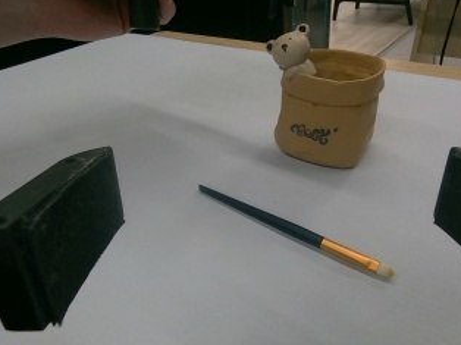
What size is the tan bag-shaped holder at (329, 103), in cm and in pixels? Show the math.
Physical size ≈ 9.9 cm
Edges: (317, 164), (340, 50)
Apparent size = √((340 − 317)² + (164 − 50)²) = 116 px
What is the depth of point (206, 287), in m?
0.19
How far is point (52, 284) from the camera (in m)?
0.06
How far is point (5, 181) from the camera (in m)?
0.29
